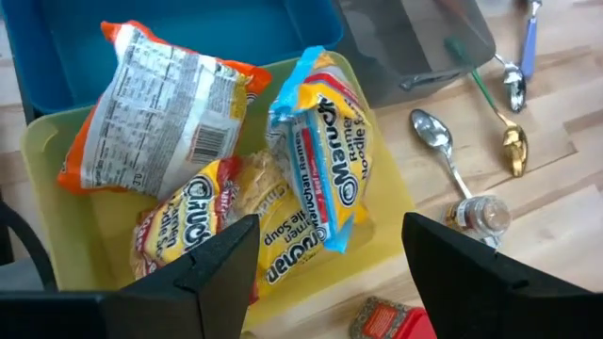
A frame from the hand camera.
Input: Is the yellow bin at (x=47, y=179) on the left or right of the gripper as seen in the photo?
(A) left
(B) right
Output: (A) left
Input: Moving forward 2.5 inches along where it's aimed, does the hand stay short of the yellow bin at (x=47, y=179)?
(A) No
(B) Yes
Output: (B) Yes
